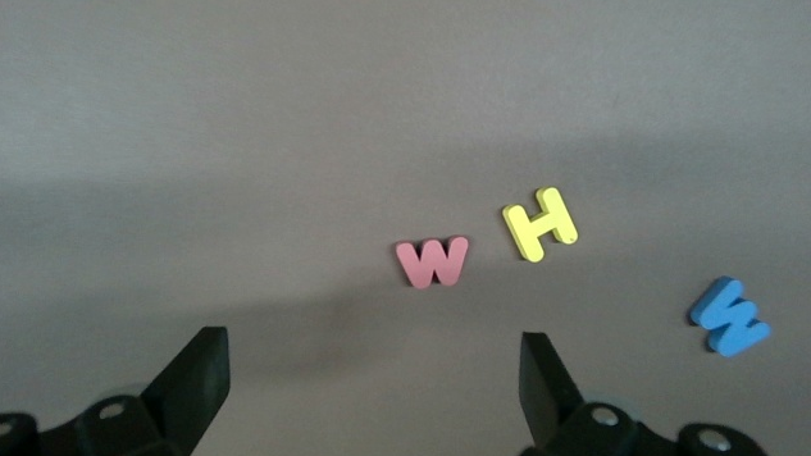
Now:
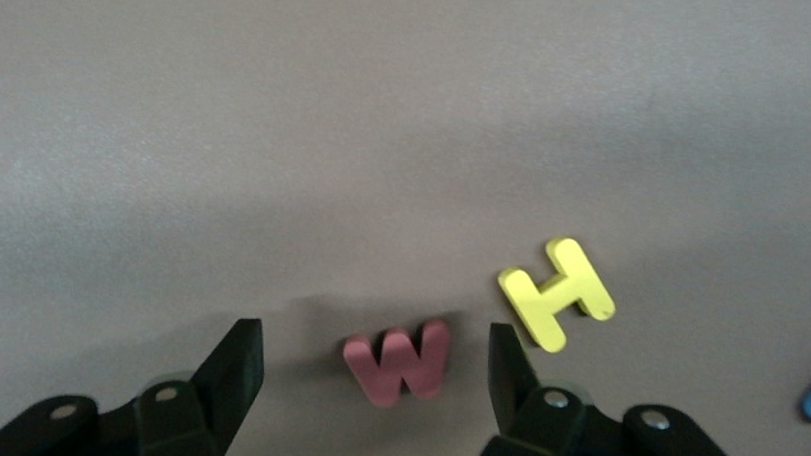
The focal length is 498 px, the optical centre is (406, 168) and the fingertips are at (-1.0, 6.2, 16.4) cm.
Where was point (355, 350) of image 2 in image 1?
[404, 248]
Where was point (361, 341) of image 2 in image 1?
[408, 243]
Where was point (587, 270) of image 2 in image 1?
[562, 210]
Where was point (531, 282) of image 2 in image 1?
[525, 214]
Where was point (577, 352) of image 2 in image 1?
[550, 264]
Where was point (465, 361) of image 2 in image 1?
[475, 265]
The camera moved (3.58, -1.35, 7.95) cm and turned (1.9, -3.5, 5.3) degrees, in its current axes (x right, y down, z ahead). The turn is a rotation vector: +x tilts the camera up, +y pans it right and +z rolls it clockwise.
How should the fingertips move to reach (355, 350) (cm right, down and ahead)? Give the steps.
Same point in image 1: (404, 248)
Lens distortion: small
Corrected for the turn = (404, 248) rotated by (-1.9, 3.5, -5.3) degrees = (443, 264)
Parallax in x = 443 − 355 = 88 px
Pixels from centre = 443 − 406 = 37 px
Depth = (focal length × move right − pixels from centre × move ahead) / parallax = (498 × 3.58 − 37 × 7.95) / 88 = (1782.84 − 294.15) / 88 = 1488.69 / 88 = 16.9 cm
Right of the camera = (x − centre x) × depth / focal length = (355 − 406) × 16.9 / 498 = -1.7 cm
Down from the camera = (y − centre y) × depth / focal length = (350 − 168) × 16.9 / 498 = 6.2 cm
Offset = (right, down, depth) − fingertips = (-1.7, 6.2, 16.9) − (-1.0, 6.2, 16.4) = (-0.7, 0.0, 0.5) cm
Is that point where the fingertips would close? yes
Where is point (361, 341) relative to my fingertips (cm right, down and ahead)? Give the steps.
Same point in image 1: (408, 243)
Lens distortion: small
Corrected for the turn = (408, 243) rotated by (-1.9, 3.5, -5.3) degrees = (446, 258)
Parallax in x = 446 − 361 = 85 px
Pixels from centre = 446 − 406 = 40 px
Depth = (focal length × move right − pixels from centre × move ahead) / parallax = (498 × 3.58 − 40 × 7.95) / 85 = (1782.84 − 318) / 85 = 1464.84 / 85 = 17.2 cm
Right of the camera = (x − centre x) × depth / focal length = (361 − 406) × 17.2 / 498 = -1.6 cm
Down from the camera = (y − centre y) × depth / focal length = (341 − 168) × 17.2 / 498 = 6.0 cm
Offset = (right, down, depth) − fingertips = (-1.6, 6.0, 17.2) − (-1.0, 6.2, 16.4) = (-0.6, -0.2, 0.8) cm
Is that point where the fingertips would close? maybe
